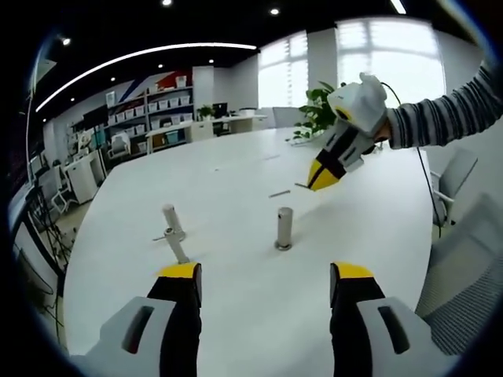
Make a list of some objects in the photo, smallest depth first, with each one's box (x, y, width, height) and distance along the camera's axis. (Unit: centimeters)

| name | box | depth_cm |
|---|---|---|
| silver metal cylinder | [164, 228, 26, 36] | 18.2 |
| silver metal cylinder | [274, 207, 19, 44] | 23.1 |
| silver metal cylinder | [162, 204, 23, 37] | 23.3 |
| green potted plant | [292, 82, 44, 58] | 76.2 |
| green potted plant | [197, 105, 18, 15] | 294.5 |
| white storage bin | [135, 105, 10, 11] | 343.5 |
| white storage bin | [135, 124, 10, 11] | 367.1 |
| white storage bin | [159, 100, 9, 10] | 373.6 |
| white storage bin | [175, 75, 12, 13] | 378.6 |
| white storage bin | [169, 97, 10, 11] | 389.5 |
| white storage bin | [180, 96, 10, 9] | 407.8 |
| white storage bin | [171, 115, 10, 10] | 415.2 |

